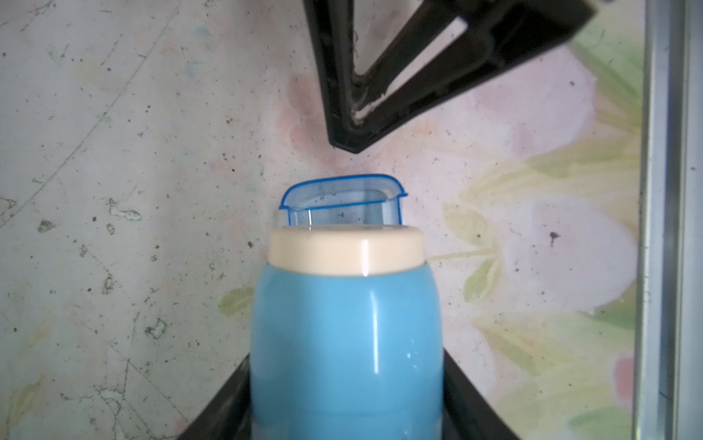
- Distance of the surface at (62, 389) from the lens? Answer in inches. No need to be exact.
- 6 inches
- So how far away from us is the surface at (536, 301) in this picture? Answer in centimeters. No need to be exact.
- 13 centimeters
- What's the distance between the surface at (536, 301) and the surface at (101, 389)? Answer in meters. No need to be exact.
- 0.25 meters
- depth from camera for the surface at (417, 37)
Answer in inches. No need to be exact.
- 4 inches
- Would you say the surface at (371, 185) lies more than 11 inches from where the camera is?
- no
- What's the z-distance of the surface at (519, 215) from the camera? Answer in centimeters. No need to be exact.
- 14 centimeters
